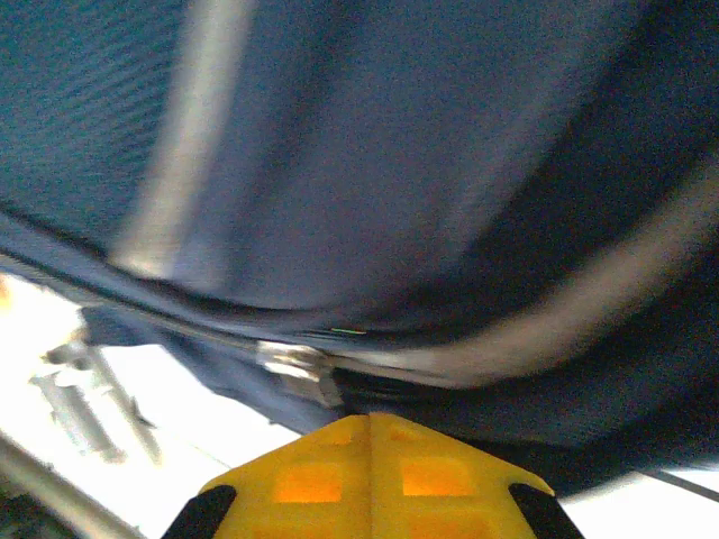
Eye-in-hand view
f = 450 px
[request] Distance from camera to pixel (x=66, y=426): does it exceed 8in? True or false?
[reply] true
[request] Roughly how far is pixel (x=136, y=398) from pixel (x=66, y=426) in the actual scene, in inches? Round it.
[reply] 2in
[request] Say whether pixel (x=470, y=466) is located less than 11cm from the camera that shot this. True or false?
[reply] true
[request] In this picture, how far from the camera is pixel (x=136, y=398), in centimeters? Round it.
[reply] 28cm
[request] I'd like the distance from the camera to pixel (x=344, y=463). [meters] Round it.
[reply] 0.07m
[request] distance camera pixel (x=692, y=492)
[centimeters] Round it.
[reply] 15cm
